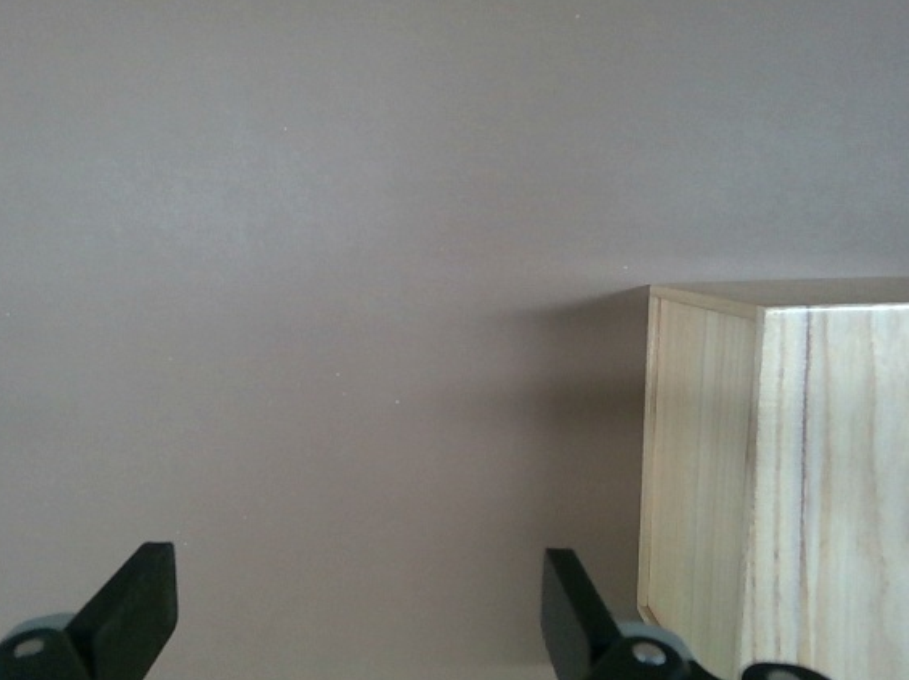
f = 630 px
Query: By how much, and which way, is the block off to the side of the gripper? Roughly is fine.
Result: Right: 10 inches.
